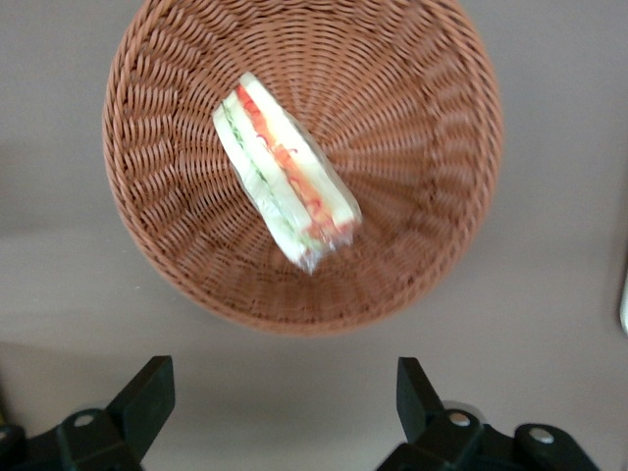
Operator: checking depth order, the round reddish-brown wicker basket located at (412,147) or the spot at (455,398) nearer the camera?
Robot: round reddish-brown wicker basket located at (412,147)
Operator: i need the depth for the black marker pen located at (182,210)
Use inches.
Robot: No black marker pen in this image.
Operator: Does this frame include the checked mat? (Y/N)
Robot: N.
